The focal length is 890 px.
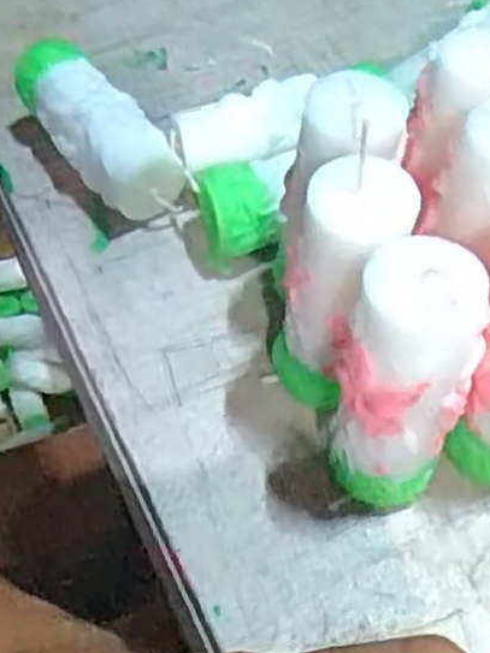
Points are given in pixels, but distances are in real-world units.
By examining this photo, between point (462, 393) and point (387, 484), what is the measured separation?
0.052 meters

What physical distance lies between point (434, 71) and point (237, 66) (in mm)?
187

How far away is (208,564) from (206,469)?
40 mm

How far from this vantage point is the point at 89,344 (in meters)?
0.399

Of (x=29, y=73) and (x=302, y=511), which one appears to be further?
(x=29, y=73)

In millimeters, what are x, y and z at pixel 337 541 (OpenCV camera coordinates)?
(34, 81, 336)

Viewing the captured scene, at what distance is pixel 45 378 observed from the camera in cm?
121.5

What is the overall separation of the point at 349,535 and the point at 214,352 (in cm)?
9.9

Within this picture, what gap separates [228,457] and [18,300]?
0.920 meters

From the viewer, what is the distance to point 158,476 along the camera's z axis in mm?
355

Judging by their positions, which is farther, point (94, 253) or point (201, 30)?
point (201, 30)

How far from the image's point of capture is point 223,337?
39.4 centimetres

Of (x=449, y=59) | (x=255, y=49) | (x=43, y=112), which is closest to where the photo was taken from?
(x=449, y=59)

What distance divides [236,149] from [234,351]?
3.80 inches

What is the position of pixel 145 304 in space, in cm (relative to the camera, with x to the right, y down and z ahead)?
(-4.6, -1.0, 40.3)

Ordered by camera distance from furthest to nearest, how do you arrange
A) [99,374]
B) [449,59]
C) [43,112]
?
1. [43,112]
2. [99,374]
3. [449,59]

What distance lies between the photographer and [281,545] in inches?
13.27

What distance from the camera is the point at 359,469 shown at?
0.325 m

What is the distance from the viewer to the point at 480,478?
13.60 inches

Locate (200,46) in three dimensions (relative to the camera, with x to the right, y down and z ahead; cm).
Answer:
(-2.7, -16.1, 51.9)

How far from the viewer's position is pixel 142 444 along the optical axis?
0.366m

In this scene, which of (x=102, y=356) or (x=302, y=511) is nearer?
(x=302, y=511)

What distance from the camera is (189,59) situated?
51.3 cm
